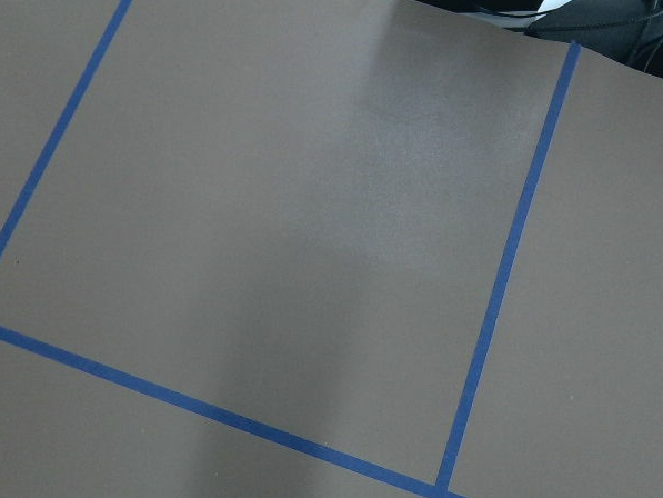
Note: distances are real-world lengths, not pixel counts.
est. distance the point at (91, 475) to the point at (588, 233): 45 cm
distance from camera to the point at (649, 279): 43 cm
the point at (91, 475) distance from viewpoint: 39 cm
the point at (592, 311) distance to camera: 42 cm
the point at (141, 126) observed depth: 45 cm
